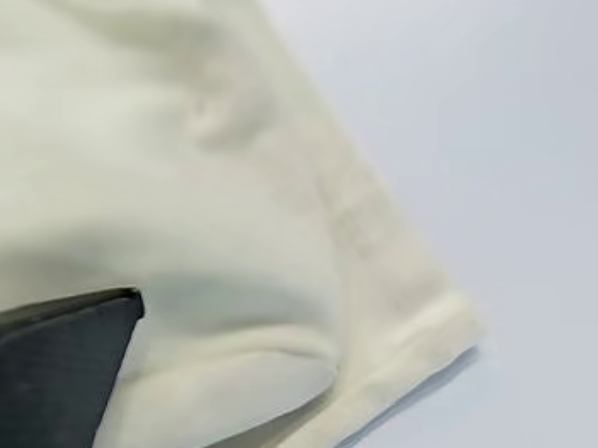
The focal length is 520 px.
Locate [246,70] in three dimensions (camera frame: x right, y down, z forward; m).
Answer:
(-0.014, -0.044, 0.160)

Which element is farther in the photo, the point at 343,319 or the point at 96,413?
the point at 343,319

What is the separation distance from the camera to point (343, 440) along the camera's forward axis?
134 millimetres

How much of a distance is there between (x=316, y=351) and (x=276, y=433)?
0.024 meters

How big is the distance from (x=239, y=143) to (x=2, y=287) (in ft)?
0.226

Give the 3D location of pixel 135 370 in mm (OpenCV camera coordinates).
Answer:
(-31, 28, 104)

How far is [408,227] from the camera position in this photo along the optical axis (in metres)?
0.168

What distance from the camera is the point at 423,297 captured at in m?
0.158

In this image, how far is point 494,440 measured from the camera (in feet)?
0.477

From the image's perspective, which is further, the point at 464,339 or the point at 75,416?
the point at 464,339

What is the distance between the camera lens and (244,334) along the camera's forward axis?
11.7 cm

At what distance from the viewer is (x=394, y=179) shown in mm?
177

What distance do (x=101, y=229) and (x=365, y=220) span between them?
3.03 inches

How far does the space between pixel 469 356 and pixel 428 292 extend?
0.081ft

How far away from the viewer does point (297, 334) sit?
12.2 centimetres

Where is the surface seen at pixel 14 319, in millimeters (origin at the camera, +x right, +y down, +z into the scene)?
(-39, 14, 79)

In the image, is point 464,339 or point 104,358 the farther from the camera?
point 464,339

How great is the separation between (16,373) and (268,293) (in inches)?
2.13

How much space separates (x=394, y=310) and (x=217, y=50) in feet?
0.303

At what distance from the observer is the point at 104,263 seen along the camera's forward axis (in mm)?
106

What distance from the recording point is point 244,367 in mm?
113
